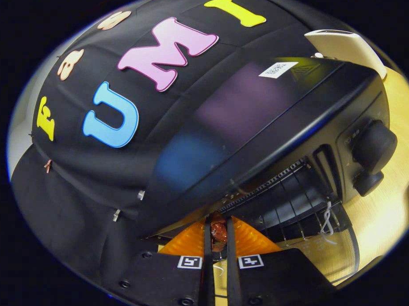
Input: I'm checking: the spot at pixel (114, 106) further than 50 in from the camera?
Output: no
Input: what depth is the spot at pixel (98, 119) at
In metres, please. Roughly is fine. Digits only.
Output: 0.58
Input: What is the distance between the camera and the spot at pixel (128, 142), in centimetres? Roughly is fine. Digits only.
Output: 67
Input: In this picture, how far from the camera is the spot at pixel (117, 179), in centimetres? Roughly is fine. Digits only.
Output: 77
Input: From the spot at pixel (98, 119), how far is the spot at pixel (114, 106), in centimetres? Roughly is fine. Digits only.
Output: 13
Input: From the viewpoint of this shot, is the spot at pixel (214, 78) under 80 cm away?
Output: yes
